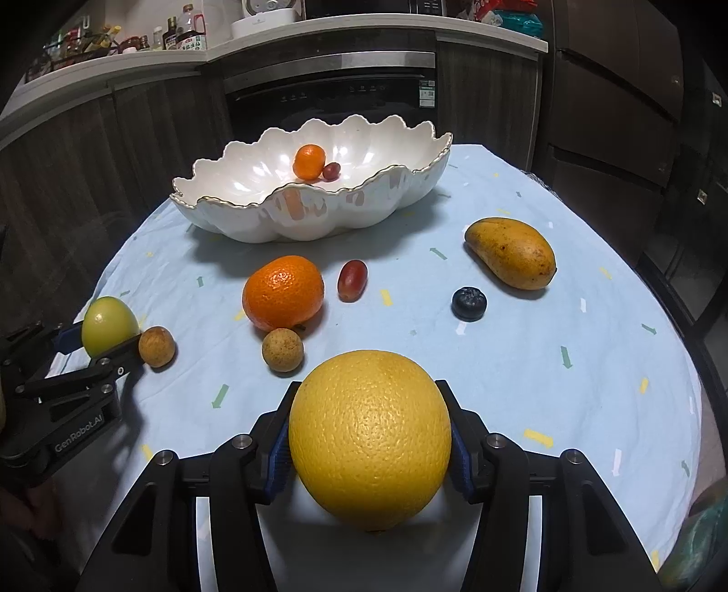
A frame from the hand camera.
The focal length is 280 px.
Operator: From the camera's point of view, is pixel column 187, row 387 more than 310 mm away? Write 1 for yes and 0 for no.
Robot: 0
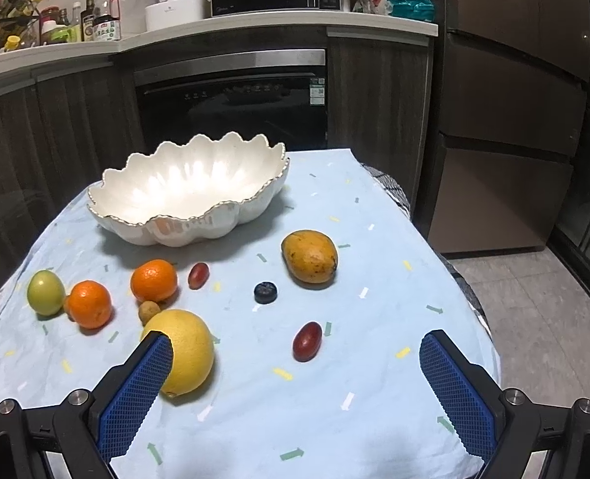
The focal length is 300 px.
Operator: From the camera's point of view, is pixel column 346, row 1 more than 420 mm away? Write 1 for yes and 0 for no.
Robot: 1
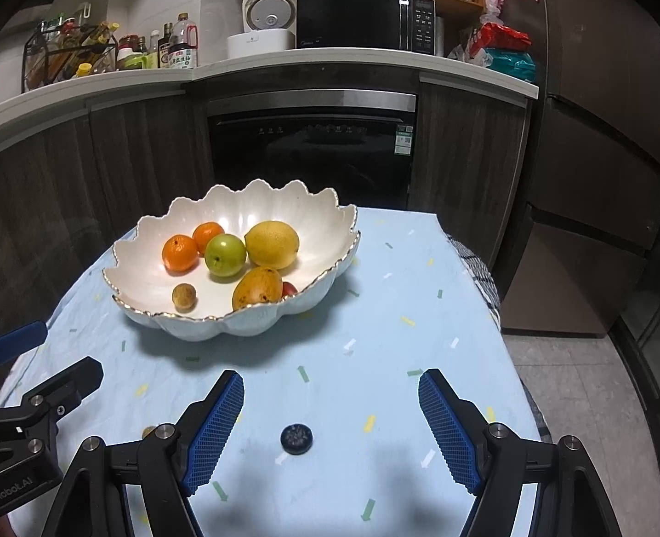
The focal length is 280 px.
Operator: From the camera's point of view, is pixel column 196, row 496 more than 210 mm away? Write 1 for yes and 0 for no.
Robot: 0
